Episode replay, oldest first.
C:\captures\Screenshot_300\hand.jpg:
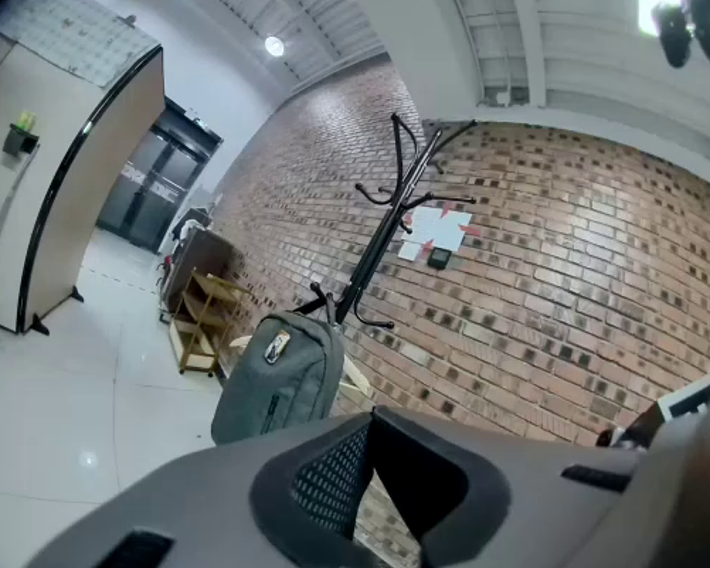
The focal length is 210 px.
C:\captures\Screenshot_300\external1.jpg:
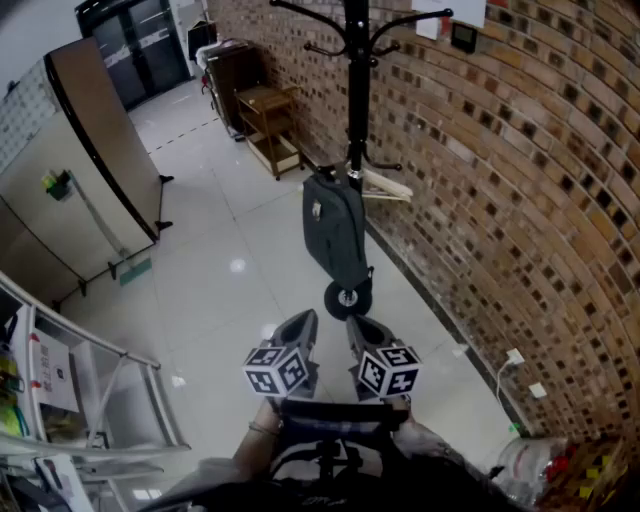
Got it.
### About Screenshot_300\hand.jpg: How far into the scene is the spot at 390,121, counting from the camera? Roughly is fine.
1.5 meters

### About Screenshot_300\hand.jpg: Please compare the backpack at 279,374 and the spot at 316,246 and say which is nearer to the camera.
The backpack at 279,374

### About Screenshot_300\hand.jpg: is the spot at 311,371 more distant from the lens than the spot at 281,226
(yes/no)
No

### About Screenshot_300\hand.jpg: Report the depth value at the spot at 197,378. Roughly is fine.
1.3 meters

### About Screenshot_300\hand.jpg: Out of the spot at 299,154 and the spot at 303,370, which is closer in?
The spot at 303,370

